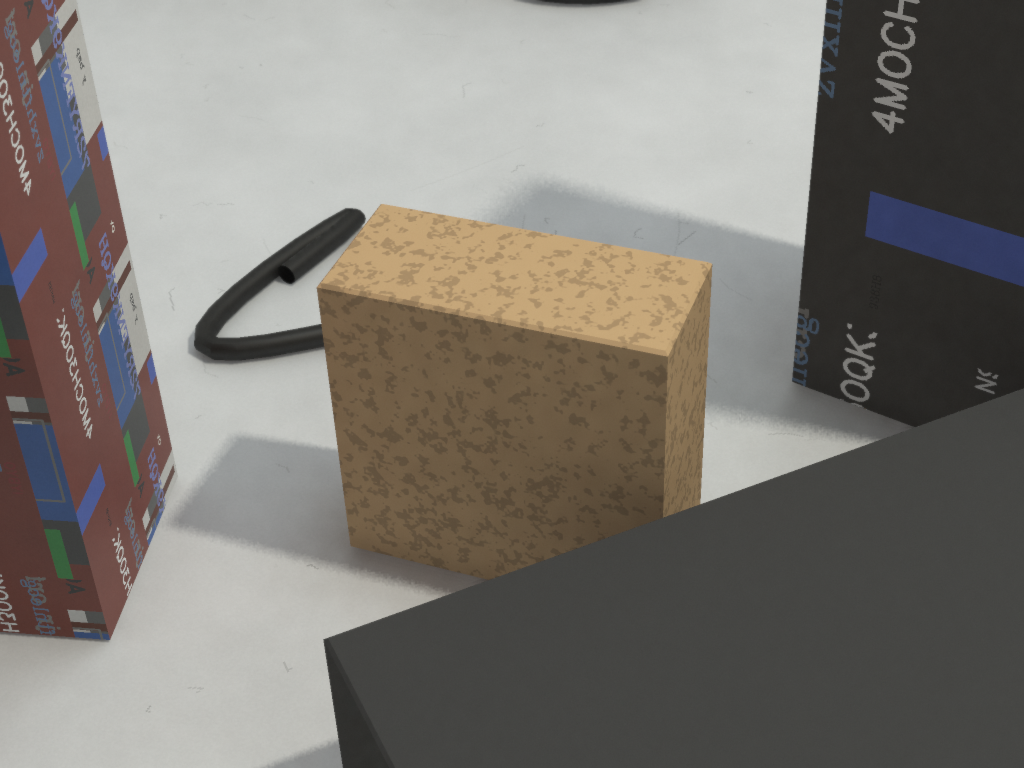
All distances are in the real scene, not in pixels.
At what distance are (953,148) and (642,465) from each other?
0.11 m

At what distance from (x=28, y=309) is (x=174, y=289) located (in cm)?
16.9

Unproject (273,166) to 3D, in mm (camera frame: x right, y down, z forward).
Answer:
(-79, -72, 561)

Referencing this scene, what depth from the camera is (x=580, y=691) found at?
12.59 inches

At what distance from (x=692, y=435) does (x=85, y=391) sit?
0.449 feet

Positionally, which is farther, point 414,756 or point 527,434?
point 527,434

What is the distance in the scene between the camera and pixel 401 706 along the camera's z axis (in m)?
0.32

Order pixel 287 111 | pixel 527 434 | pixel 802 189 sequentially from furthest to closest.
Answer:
pixel 287 111 → pixel 802 189 → pixel 527 434

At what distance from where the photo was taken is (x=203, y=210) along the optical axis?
54.2 cm

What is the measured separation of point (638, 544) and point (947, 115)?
0.13 metres

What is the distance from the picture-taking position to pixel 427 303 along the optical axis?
0.36 meters

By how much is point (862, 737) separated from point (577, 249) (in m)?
0.13

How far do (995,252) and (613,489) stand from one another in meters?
0.11

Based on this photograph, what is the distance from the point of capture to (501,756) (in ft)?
1.01

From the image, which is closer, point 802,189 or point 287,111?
point 802,189

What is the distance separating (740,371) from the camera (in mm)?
469

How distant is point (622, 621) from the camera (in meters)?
0.33

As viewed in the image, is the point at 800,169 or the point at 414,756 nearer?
the point at 414,756

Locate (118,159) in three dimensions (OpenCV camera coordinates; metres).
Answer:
(-0.132, -0.075, 0.568)

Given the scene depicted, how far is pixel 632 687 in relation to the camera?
32.0cm

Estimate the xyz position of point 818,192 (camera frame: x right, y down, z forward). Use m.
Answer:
(0.077, -0.048, 0.424)

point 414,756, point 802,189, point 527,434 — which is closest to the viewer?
point 414,756

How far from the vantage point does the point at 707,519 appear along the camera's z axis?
35.5 cm
